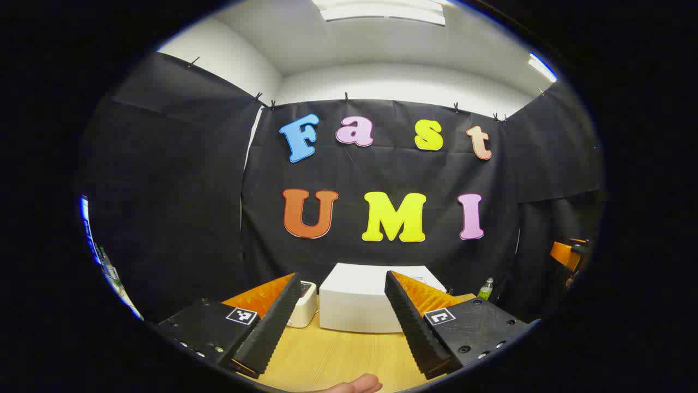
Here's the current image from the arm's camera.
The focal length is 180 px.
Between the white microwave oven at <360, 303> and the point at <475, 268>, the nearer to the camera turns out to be the white microwave oven at <360, 303>.
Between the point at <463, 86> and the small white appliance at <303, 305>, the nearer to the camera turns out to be the small white appliance at <303, 305>.
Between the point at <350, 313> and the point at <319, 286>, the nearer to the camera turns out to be the point at <350, 313>.
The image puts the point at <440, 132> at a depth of 93.2 centimeters.
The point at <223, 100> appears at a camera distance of 69.7 centimeters.
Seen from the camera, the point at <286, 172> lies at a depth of 98.9 centimeters.
